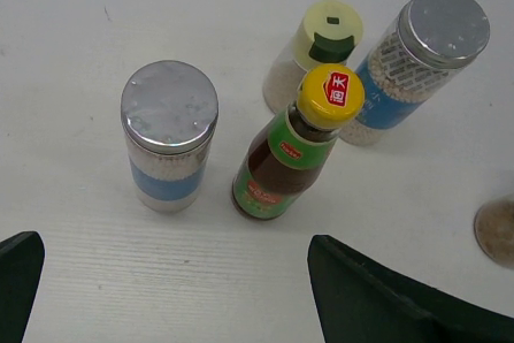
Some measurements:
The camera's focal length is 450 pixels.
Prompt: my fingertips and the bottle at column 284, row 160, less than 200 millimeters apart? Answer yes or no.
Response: Yes.

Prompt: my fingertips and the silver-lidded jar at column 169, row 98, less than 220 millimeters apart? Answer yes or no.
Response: Yes.

